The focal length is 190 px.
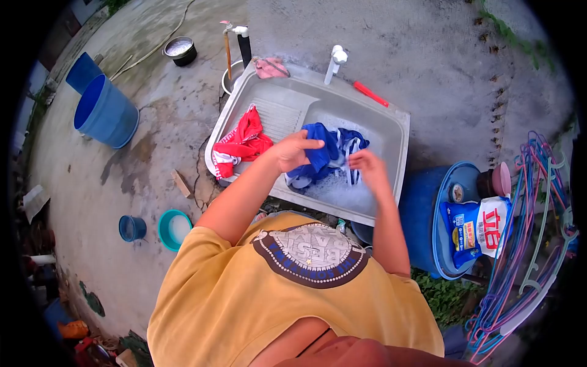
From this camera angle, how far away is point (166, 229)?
1.237 metres

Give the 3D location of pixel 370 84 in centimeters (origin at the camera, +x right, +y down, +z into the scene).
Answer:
(32.1, -40.9, 69.2)

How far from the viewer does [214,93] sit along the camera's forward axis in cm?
152.6

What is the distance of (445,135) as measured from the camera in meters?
0.759

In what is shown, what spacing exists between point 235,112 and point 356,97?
507 mm

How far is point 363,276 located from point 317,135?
0.337 metres

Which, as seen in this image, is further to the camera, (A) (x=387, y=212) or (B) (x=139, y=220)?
(B) (x=139, y=220)

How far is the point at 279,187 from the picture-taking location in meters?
0.670

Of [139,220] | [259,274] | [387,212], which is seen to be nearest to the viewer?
[259,274]

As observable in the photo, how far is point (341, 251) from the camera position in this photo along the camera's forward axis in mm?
276

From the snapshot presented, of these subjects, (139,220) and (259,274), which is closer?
(259,274)

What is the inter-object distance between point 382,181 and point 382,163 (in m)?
0.042

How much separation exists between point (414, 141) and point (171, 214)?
5.868ft

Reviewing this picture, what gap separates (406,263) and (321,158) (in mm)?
342

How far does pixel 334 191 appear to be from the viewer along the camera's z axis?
0.822 meters

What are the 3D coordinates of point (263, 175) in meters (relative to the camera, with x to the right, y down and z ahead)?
(-0.069, -0.009, 0.390)

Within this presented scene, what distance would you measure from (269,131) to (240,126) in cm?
11.7

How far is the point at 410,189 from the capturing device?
2.519 ft

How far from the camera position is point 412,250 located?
737mm

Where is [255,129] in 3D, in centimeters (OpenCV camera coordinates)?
(-15.4, -19.1, 68.5)

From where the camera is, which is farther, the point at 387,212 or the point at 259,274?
the point at 387,212

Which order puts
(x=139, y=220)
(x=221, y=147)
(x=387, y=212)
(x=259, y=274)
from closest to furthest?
(x=259, y=274)
(x=387, y=212)
(x=221, y=147)
(x=139, y=220)

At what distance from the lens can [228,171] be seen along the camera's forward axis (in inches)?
23.57
